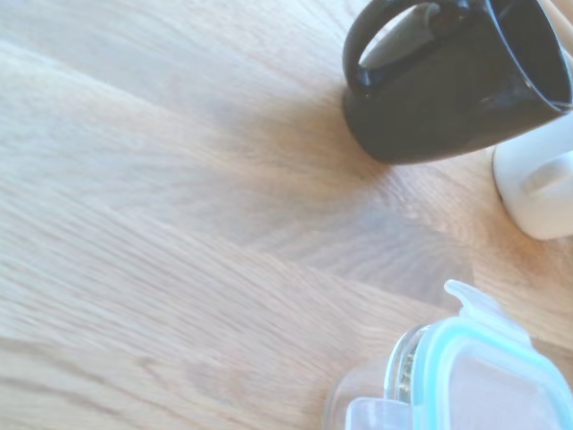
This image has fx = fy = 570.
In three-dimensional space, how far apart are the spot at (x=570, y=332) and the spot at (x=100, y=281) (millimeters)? Approximately 393 mm
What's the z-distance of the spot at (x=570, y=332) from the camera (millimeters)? Approximately 454 mm
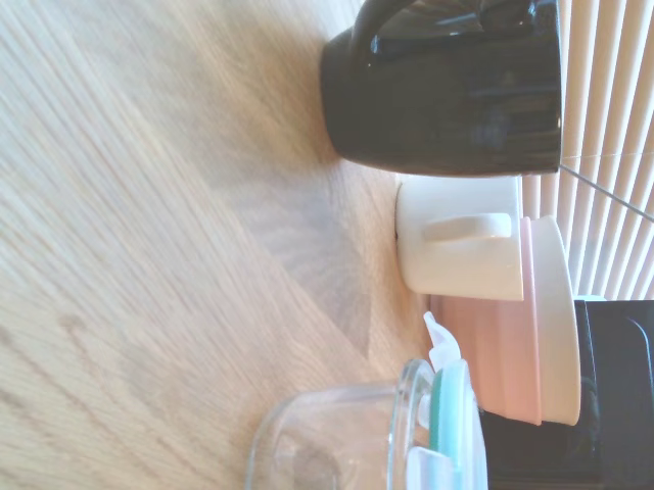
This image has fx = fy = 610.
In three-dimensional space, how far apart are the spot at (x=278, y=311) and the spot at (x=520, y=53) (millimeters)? Approximately 136 mm
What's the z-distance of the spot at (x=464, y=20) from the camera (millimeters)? Approximately 245 mm
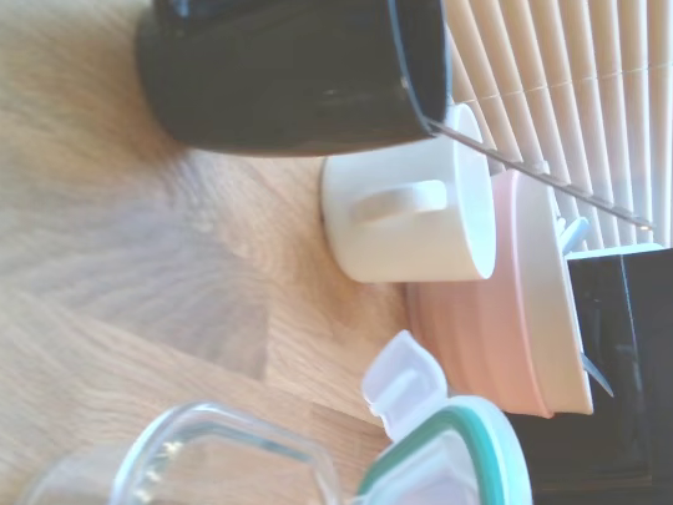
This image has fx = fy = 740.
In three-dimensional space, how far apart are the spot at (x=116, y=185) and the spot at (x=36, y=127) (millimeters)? Approximately 38 mm
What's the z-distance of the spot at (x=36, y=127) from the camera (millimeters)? Approximately 227 mm
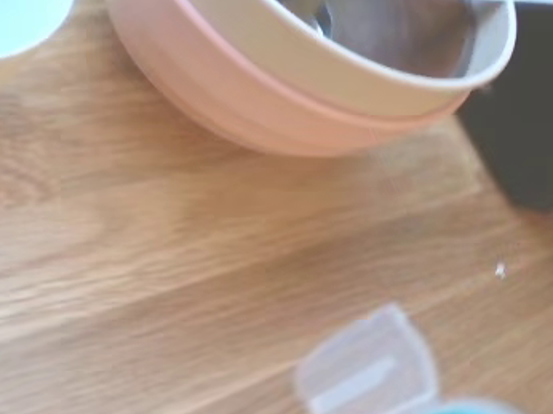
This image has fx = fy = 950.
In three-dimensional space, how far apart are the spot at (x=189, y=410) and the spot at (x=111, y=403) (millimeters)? Approximately 32 mm
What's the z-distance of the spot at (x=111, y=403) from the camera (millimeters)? Approximately 378 mm
